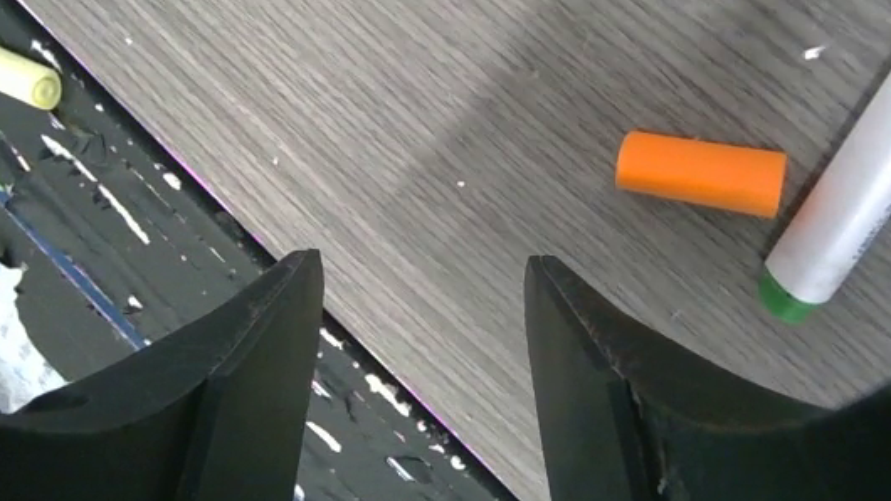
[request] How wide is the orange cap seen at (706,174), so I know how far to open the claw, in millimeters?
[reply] 12 mm
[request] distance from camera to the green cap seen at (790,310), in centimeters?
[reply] 13.9 cm
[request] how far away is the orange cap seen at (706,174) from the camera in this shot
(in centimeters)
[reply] 13.9 cm
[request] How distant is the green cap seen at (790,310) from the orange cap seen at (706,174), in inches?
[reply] 1.2 in
